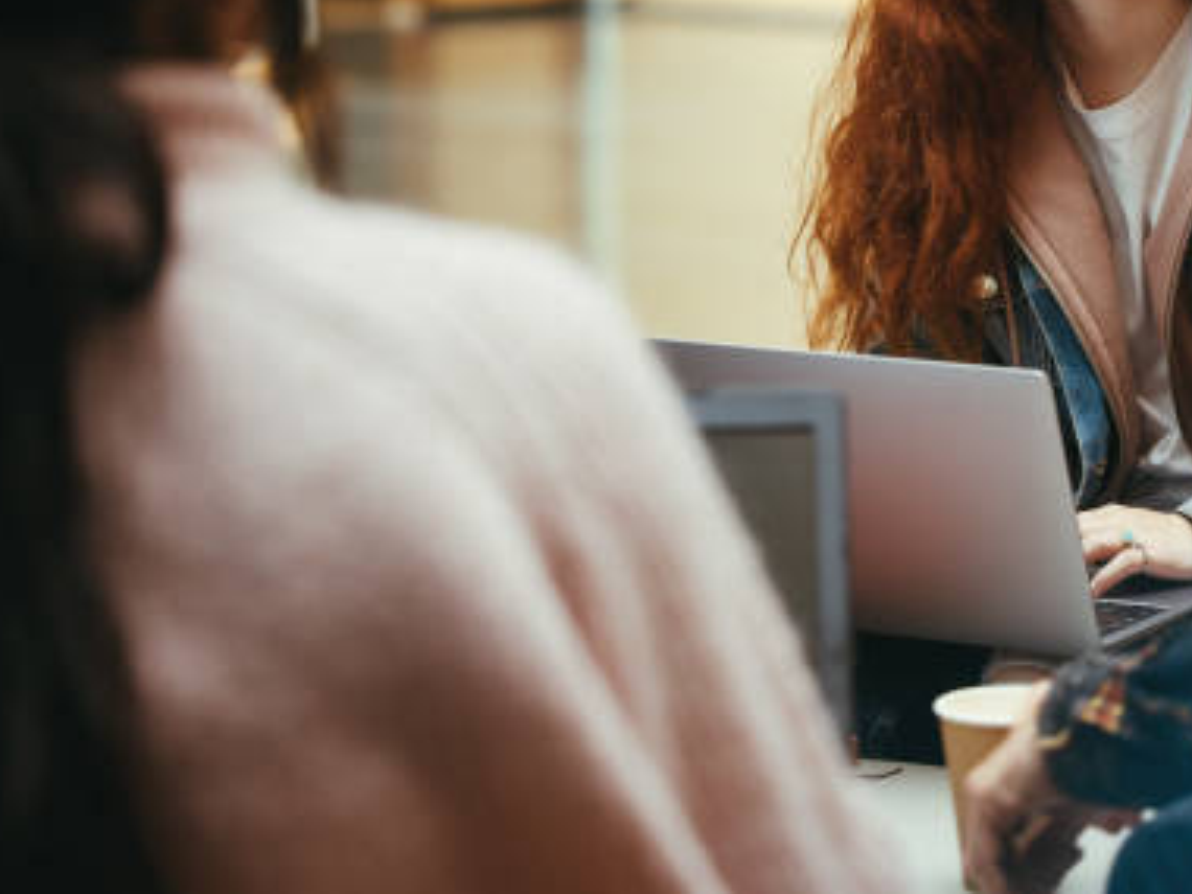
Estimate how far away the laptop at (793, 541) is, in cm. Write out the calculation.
Edges: (692, 394), (849, 732)
Actual span: about 19.5 cm
Span in the image = sqrt((849 - 692)^2 + (732 - 394)^2) = 373 px
Focal length: about 3750 px
Distance from the camera = focal length * actual span / span in the image = 3750 * 19.5 / 373 = 196.0 cm
